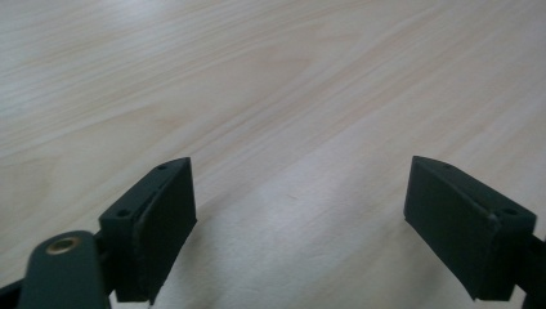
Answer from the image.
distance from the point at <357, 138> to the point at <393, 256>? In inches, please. About 2.2 inches apart.
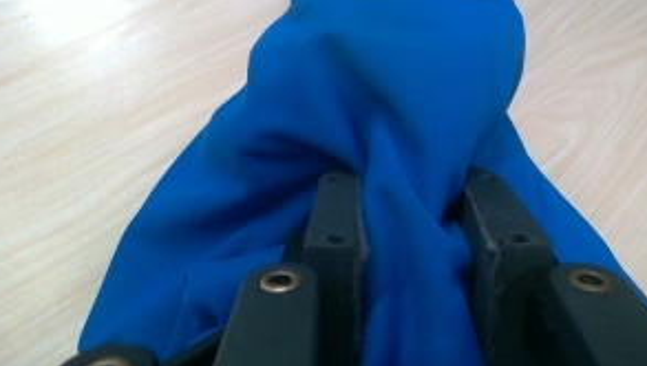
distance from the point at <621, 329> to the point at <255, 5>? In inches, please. About 13.4 inches apart.
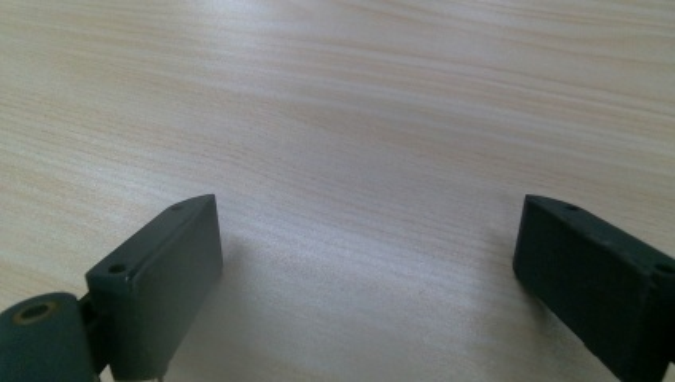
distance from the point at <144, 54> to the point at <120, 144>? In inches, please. About 1.7 inches apart.
